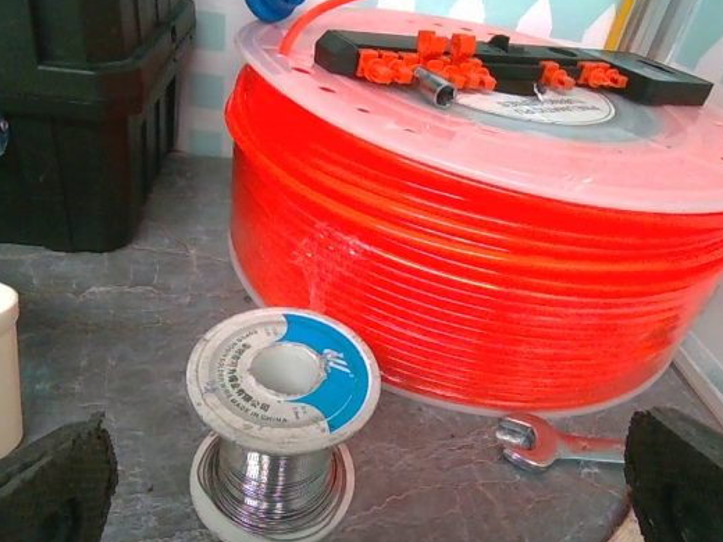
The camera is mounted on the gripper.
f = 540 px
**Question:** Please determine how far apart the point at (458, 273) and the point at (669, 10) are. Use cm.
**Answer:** Around 36.8 centimetres, point to point.

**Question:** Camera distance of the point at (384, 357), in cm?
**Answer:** The depth is 26.3 centimetres.

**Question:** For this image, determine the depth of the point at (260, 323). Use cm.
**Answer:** I'd estimate 20.4 centimetres.

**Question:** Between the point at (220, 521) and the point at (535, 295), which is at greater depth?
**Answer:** The point at (535, 295), by depth.

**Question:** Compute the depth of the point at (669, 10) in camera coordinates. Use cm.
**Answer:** 44.6 centimetres.

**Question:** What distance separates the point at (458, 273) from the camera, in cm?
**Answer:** The camera is 22.8 centimetres from the point at (458, 273).

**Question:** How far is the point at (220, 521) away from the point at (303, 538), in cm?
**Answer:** I get 3.1 centimetres.

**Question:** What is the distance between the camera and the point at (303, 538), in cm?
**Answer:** Its depth is about 20.2 centimetres.

